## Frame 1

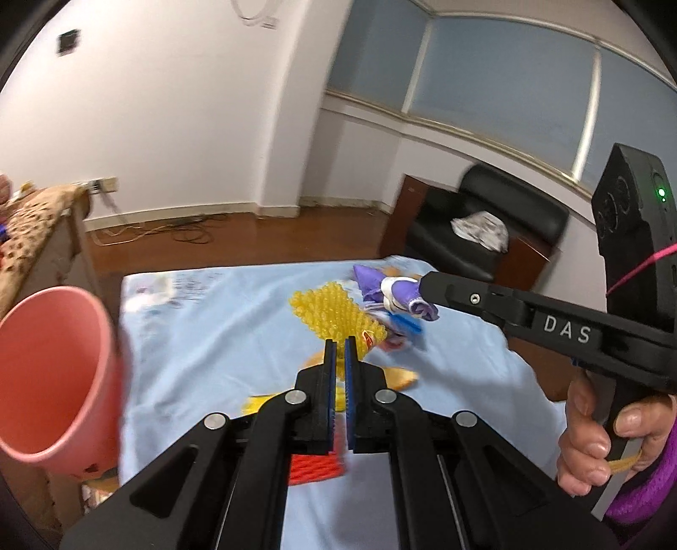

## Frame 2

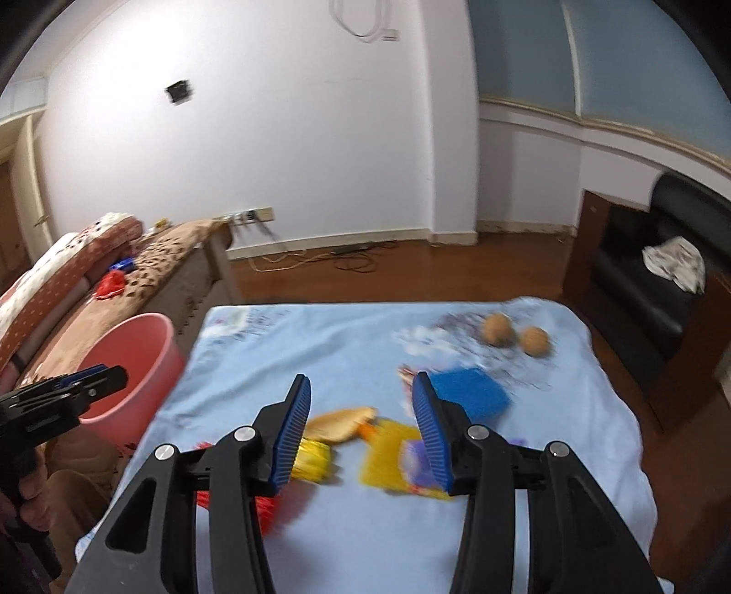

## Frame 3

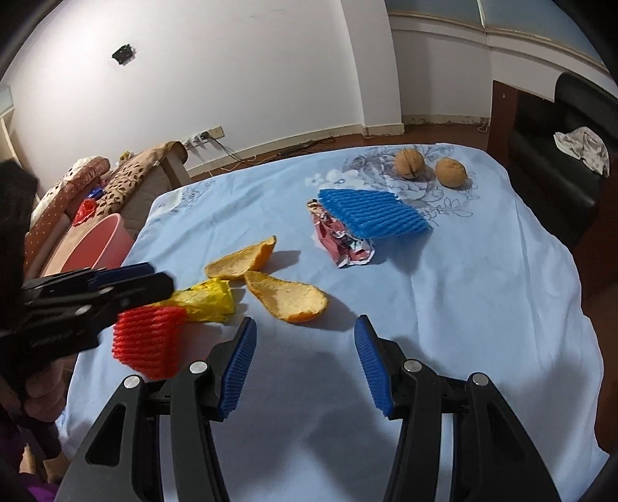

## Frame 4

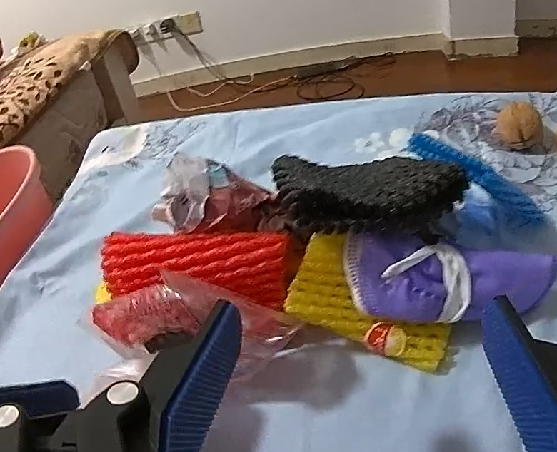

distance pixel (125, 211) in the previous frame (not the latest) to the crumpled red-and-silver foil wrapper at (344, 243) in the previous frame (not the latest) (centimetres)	71.6
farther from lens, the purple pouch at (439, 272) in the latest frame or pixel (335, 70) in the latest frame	pixel (335, 70) in the latest frame
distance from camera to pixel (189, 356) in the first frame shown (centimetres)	22.8
